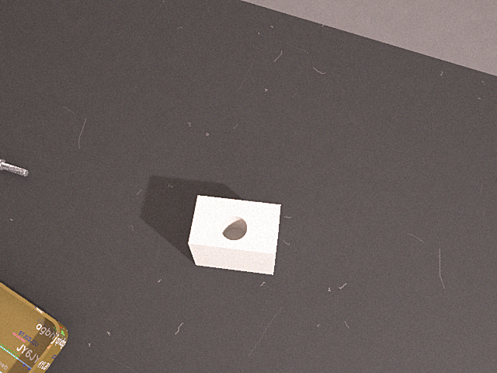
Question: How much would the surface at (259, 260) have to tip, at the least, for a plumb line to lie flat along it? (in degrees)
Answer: around 0 degrees

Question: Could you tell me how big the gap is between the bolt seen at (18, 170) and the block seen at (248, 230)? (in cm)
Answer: around 16 centimeters

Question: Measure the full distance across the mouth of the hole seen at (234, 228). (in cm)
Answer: around 2 centimeters

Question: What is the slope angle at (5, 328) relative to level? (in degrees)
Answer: around 0 degrees

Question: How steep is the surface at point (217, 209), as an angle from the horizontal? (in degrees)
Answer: around 0 degrees

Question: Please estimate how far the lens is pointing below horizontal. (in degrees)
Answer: around 63 degrees

